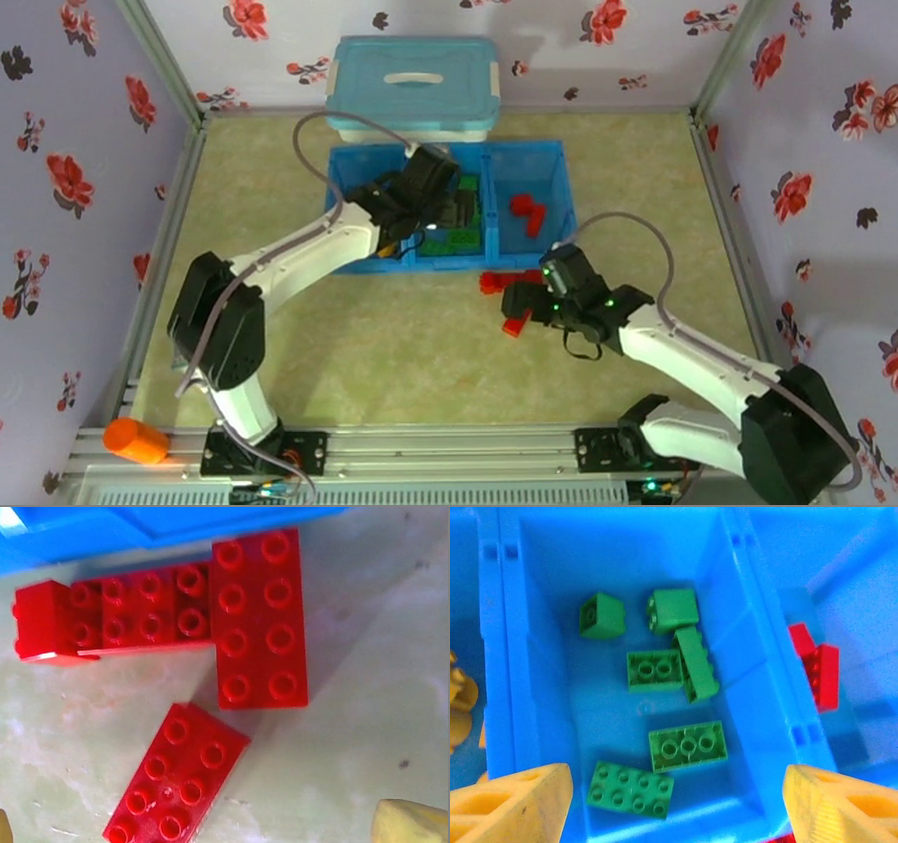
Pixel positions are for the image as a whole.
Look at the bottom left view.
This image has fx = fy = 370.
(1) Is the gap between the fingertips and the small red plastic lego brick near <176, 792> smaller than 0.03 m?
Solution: no
